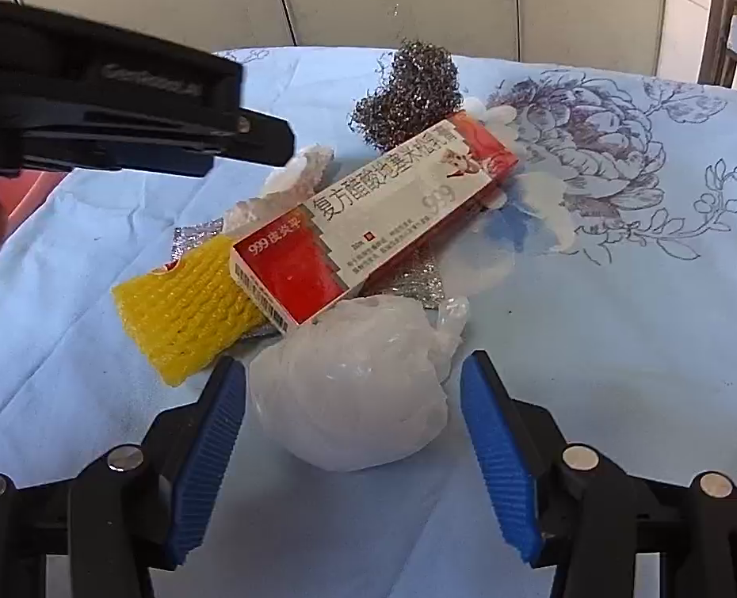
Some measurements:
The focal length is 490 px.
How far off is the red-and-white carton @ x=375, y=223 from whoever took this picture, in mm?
188mm.
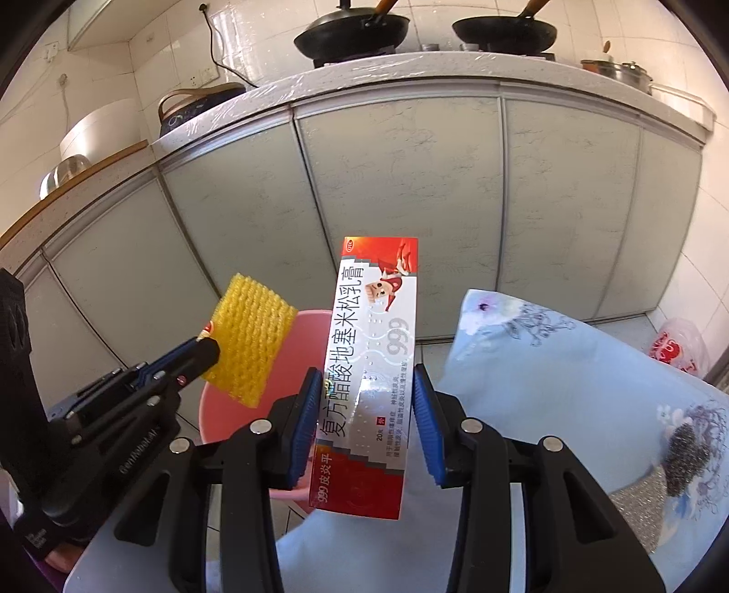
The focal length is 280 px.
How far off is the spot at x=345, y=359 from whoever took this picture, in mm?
120mm.
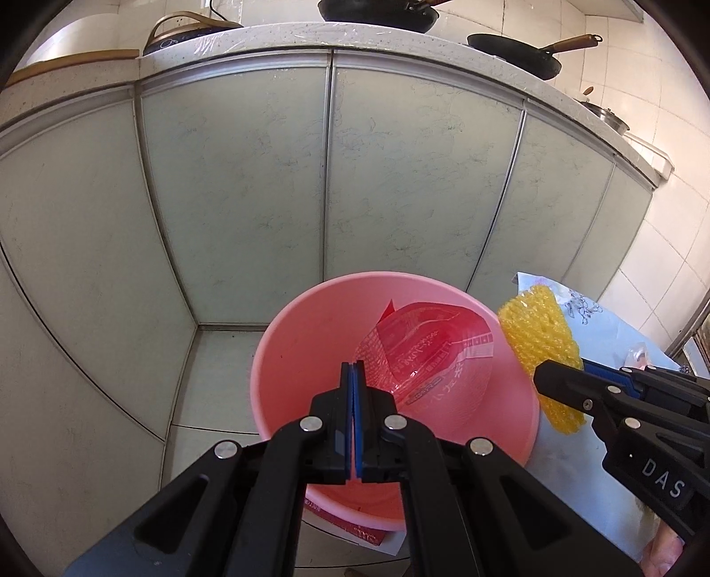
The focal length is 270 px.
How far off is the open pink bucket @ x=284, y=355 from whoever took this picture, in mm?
218mm.
